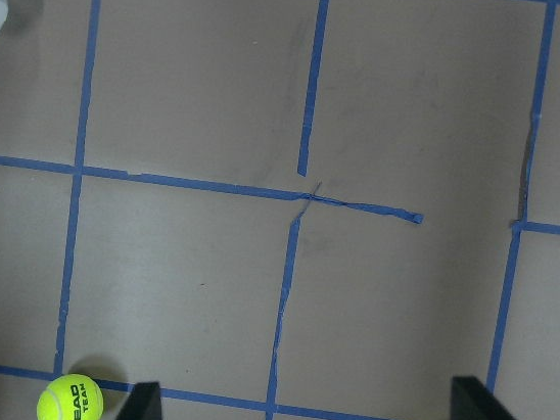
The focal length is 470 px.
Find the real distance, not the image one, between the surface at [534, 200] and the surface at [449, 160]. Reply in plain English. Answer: Best guess: 10.2 centimeters.
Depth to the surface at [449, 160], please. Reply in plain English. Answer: 51.4 centimeters.
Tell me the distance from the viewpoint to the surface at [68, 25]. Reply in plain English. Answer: 50.8 centimeters or so.
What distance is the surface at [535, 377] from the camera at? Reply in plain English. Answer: It's about 52.4 centimeters away.
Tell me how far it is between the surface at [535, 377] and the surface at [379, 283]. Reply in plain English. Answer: They're about 20.2 centimeters apart.
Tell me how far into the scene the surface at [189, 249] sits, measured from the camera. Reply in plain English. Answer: About 52.0 centimeters from the camera.
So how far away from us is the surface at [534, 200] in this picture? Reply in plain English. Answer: Around 51.5 centimeters.
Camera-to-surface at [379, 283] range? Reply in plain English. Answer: The depth is 52.1 centimeters.
